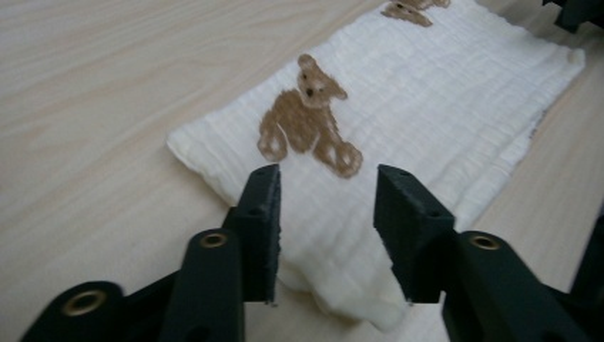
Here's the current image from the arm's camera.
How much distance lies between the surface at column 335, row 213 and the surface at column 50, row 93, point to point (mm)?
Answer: 178 mm.
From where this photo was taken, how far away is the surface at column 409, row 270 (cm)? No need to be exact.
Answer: 8 cm.
